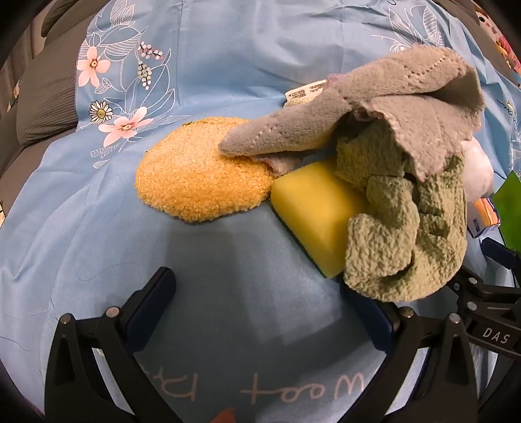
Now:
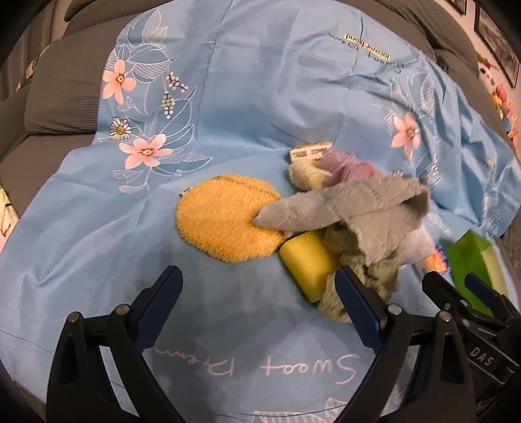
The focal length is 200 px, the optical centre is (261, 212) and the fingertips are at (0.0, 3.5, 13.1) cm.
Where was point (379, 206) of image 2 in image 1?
[411, 80]
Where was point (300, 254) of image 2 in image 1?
[301, 196]
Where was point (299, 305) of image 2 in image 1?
[309, 284]
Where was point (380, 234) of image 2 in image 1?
[429, 126]
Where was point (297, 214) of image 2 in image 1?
[279, 117]
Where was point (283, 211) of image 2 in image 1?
[259, 122]
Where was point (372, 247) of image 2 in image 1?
[421, 145]
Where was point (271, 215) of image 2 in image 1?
[242, 131]
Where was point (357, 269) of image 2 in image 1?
[398, 194]
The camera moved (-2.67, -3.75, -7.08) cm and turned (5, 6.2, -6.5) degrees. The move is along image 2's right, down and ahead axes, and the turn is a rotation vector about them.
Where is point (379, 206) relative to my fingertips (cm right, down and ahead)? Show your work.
Match in image 1: (411, 80)
Lens distortion: too large to triangulate
Estimated depth: about 13.3 cm
Right of the camera: about 9.0 cm
Down from the camera: about -0.5 cm
From the fingertips = (right, down, depth) - fingertips = (9.0, -0.5, 13.3) - (0.0, 3.5, 13.1) = (9.0, -4.0, 0.2) cm
Between the fingers? no
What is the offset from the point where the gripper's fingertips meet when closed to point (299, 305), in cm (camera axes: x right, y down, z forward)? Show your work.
Match in image 1: (309, 284)
Lens distortion: too large to triangulate
Estimated depth: about 17.5 cm
Right of the camera: about 3.7 cm
Down from the camera: about 8.9 cm
From the fingertips = (right, down, depth) - fingertips = (3.7, 8.9, 17.5) - (0.0, 3.5, 13.1) = (3.7, 5.4, 4.4) cm
Between the fingers? no
